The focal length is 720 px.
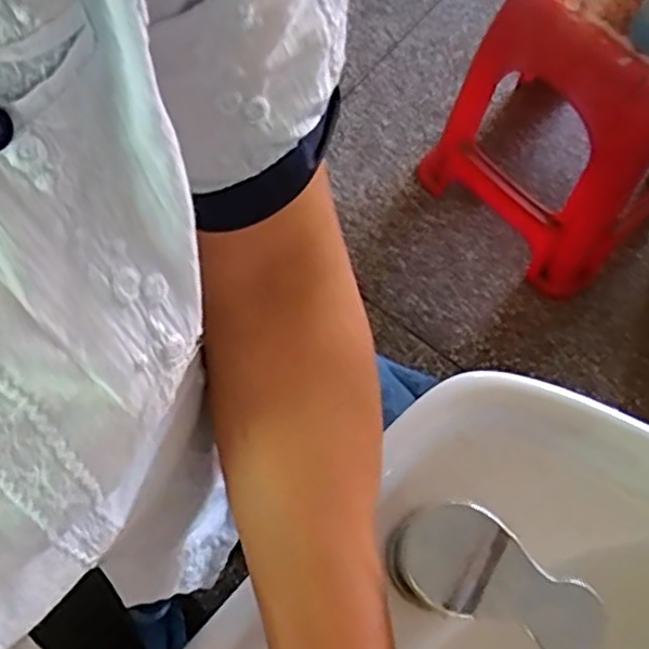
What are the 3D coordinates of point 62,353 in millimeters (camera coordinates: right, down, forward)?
(-68, 7, 187)

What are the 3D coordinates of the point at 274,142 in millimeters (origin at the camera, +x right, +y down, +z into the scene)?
(-15, -56, 219)

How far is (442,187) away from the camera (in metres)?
1.253

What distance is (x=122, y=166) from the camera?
18.3 centimetres

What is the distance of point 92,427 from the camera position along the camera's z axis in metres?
0.200

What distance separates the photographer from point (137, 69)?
16.4 centimetres

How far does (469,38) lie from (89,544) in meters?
1.445

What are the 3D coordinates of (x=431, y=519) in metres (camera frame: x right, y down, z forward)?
(0.050, 0.091, 0.335)

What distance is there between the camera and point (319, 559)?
30.4 cm

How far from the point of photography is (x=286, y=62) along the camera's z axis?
20.9 cm

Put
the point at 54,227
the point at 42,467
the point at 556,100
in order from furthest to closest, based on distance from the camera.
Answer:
the point at 556,100 → the point at 42,467 → the point at 54,227

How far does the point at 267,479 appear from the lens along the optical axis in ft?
0.997

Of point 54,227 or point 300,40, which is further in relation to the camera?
point 300,40

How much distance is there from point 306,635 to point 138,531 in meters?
0.085

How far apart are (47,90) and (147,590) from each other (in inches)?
9.70

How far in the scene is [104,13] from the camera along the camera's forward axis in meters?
0.157

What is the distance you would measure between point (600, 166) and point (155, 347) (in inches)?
35.47

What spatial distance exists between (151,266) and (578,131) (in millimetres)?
1248

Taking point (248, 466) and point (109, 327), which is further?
point (248, 466)

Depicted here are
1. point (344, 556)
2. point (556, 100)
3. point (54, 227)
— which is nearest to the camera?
point (54, 227)

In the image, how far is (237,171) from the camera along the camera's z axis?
22.2 cm

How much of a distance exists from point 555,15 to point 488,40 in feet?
0.455
